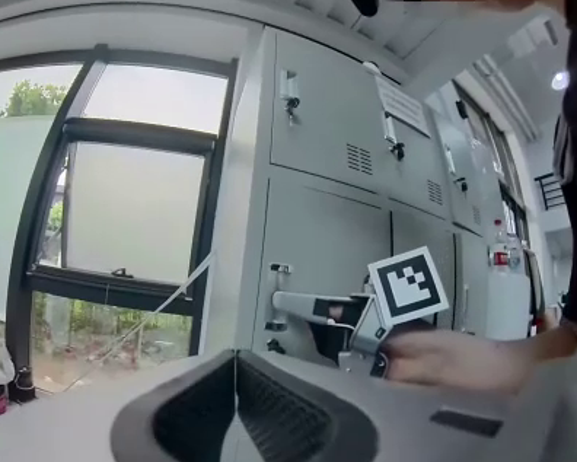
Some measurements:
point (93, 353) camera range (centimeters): 77.1
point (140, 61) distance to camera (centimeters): 103.9
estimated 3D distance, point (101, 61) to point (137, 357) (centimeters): 191.5
